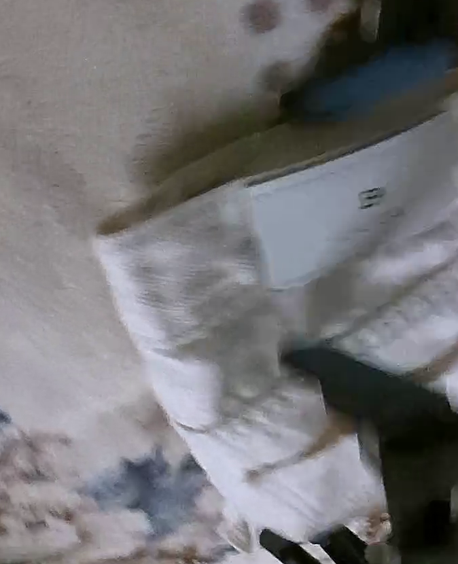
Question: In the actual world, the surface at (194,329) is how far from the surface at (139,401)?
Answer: 69 mm

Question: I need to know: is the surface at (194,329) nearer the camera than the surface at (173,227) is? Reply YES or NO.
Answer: NO

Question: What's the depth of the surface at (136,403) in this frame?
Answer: 186 mm

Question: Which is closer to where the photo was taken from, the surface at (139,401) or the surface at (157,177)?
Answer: the surface at (157,177)

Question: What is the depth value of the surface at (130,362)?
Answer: 168 mm

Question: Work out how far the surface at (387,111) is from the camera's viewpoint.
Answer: 125 mm

